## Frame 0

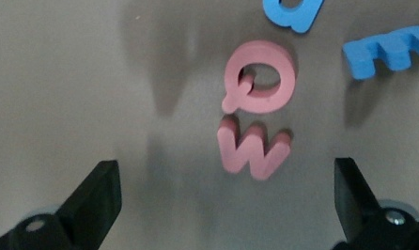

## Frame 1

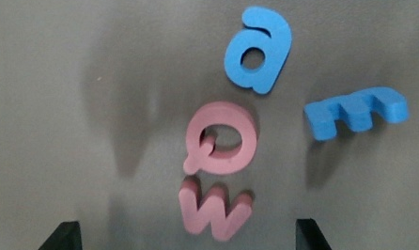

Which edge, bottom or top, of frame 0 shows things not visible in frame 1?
bottom
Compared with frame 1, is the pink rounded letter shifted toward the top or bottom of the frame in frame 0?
top
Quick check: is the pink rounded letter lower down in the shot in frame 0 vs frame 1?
no
